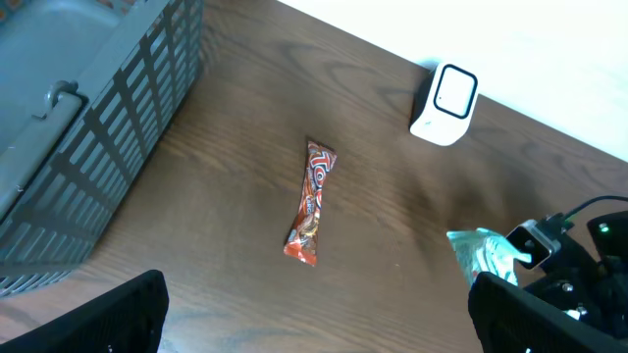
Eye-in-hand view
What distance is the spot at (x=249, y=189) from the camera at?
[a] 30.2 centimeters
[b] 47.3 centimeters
b
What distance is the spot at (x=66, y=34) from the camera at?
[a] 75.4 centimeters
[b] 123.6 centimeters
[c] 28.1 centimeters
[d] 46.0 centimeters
d
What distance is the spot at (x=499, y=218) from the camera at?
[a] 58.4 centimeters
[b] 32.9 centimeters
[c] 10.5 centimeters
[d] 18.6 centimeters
a
